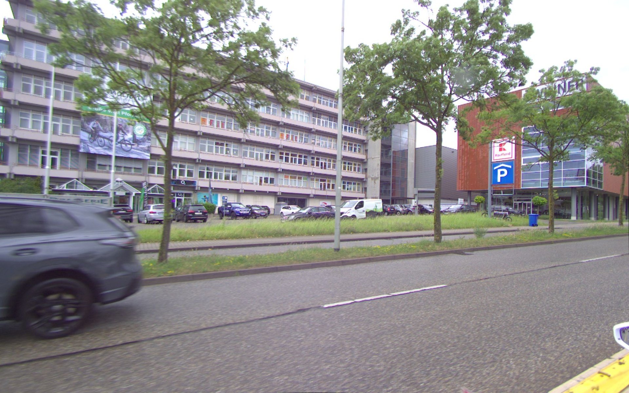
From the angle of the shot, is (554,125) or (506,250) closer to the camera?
(506,250)

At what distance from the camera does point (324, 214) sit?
69.4 ft

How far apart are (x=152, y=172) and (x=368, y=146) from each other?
45.3 meters

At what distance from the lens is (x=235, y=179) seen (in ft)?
186

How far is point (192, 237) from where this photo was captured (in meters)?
4.91

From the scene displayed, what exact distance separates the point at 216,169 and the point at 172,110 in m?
48.8

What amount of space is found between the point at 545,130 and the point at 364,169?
56.8 m

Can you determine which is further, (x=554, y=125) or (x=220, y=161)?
(x=220, y=161)

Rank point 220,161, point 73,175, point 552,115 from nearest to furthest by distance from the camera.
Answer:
point 552,115 < point 73,175 < point 220,161

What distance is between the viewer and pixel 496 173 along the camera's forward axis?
30.2 m

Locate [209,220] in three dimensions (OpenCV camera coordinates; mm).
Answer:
(-5769, 1118, 17266)

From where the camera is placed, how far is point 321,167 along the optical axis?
66.9 meters

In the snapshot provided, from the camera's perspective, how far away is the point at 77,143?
43195mm

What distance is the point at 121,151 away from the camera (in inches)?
1780

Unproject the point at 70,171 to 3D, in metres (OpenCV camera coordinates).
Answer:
(-32.04, -3.46, 42.03)

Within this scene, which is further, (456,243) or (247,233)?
(247,233)

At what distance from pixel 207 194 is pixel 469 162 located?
133ft

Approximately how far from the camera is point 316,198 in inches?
2658

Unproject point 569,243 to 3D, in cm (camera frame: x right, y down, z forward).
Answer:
(1060, 180, 1353)

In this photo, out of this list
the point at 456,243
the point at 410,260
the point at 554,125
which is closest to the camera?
the point at 410,260

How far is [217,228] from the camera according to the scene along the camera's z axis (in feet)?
53.8

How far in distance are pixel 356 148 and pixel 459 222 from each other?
51.0m

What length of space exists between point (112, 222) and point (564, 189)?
208 ft
